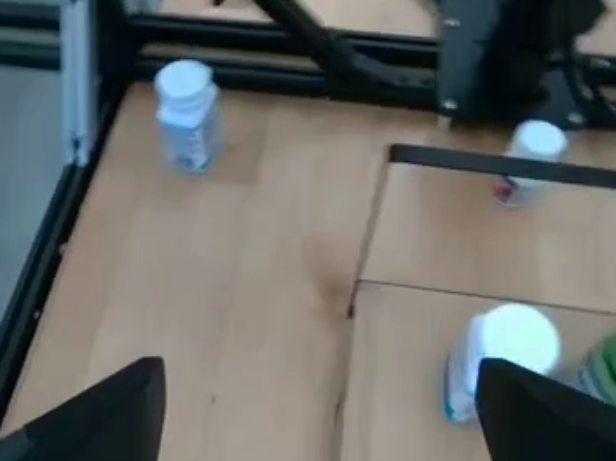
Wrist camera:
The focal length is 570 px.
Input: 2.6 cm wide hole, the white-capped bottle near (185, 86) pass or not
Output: no
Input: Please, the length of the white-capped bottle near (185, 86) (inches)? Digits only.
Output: 3.6
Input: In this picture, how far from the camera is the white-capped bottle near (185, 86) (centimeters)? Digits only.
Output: 43.4
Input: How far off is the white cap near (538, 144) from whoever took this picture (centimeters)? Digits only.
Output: 41.8
